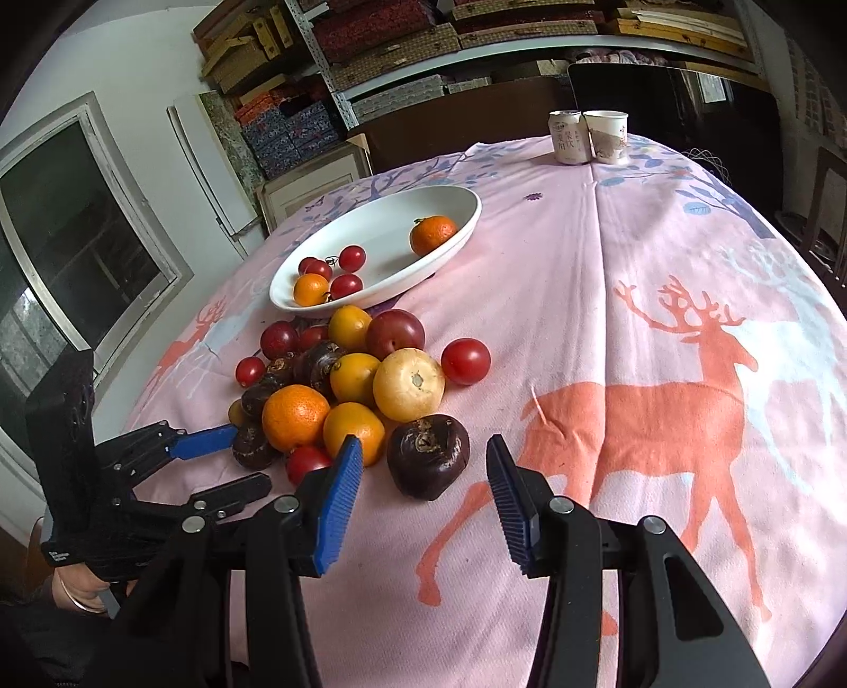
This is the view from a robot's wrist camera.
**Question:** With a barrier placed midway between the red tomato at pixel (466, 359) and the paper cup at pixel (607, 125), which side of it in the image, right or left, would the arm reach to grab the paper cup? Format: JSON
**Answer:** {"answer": "right"}

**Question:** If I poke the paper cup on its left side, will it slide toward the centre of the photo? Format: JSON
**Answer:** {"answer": "no"}

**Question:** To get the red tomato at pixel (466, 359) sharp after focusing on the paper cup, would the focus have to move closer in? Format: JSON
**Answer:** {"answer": "yes"}

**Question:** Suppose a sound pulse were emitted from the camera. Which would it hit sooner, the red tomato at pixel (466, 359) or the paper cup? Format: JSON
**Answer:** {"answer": "the red tomato"}

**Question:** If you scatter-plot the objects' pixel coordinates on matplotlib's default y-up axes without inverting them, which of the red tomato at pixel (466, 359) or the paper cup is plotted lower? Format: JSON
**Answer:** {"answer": "the paper cup"}

